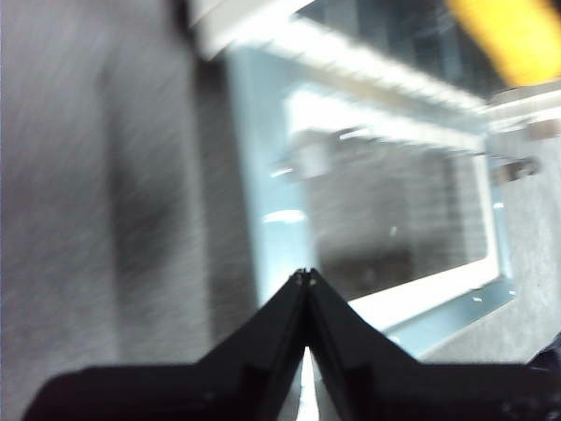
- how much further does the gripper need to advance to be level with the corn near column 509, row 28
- About 0.174 m.
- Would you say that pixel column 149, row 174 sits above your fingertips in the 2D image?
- Yes.
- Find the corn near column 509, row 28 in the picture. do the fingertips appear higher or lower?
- Lower.
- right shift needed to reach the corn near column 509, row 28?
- Yes.
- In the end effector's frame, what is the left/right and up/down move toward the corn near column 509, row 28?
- Right 0.123 m and up 0.077 m.
